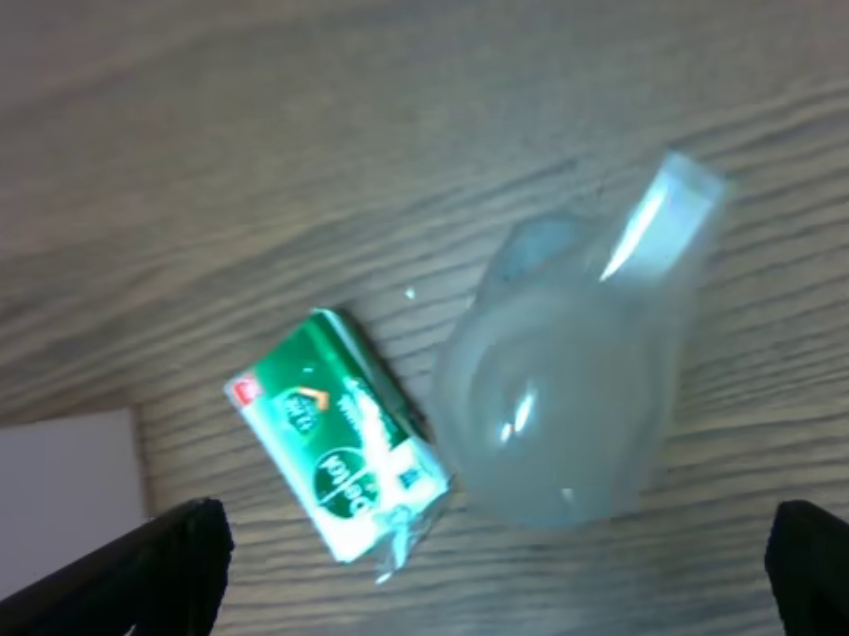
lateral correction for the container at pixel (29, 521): Left by 0.216 m.
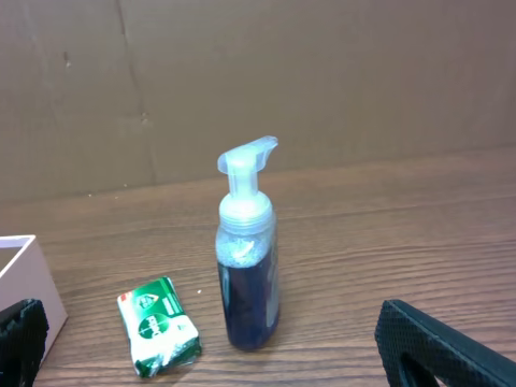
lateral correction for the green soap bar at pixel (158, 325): Left by 0.043 m.
